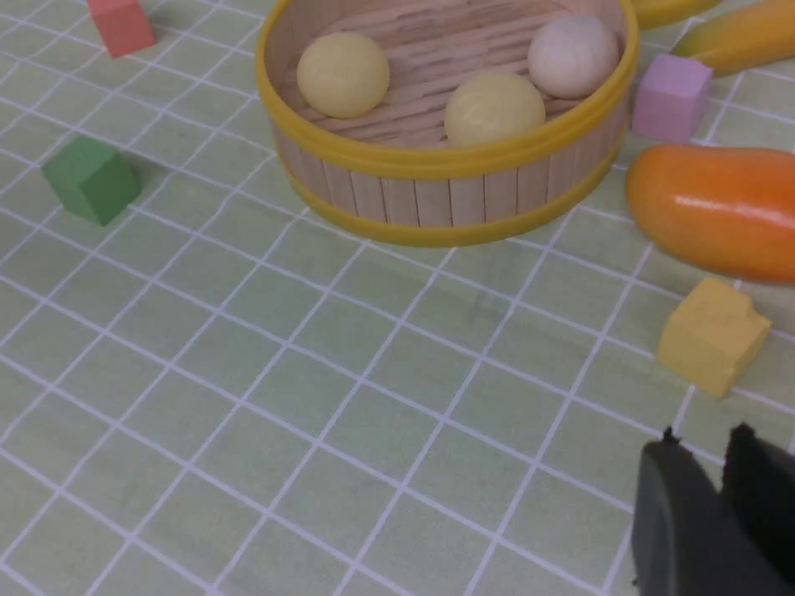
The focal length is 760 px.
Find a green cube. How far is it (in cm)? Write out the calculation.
Location: (89, 174)
Edge pixels: (63, 204), (121, 155)
Size in the image = sqrt((121 - 63)**2 + (204 - 155)**2) = 76 px
Physical size ~ 4.8 cm
Depth = focal length * physical size / size in the image = 760 * 4.8 / 76 = 48.0 cm
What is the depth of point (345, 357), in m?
0.39
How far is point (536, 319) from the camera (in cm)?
39.3
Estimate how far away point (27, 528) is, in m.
0.35
